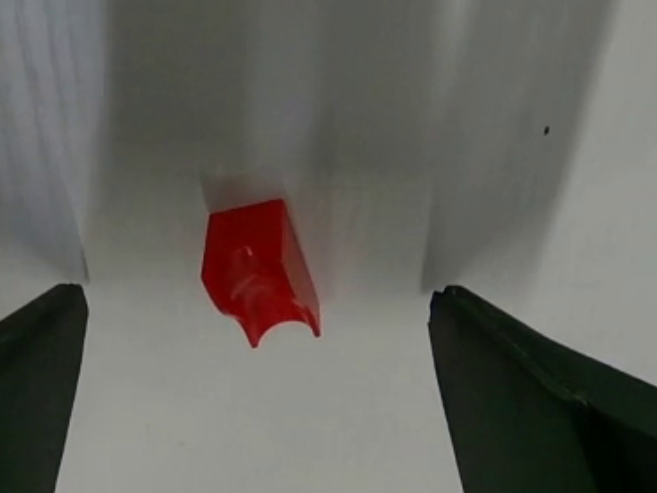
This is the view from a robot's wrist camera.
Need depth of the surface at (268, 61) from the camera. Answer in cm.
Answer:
Around 12.1 centimeters.
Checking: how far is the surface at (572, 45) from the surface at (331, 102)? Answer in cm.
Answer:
I get 4.2 centimeters.
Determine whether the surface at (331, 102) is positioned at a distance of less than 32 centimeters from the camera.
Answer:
Yes
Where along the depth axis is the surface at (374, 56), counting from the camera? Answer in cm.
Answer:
Estimated at 12.1 centimeters.
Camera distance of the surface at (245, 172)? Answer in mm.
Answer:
That's 136 millimeters.
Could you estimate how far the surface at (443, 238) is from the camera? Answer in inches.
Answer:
The surface at (443, 238) sits about 5.9 inches away.
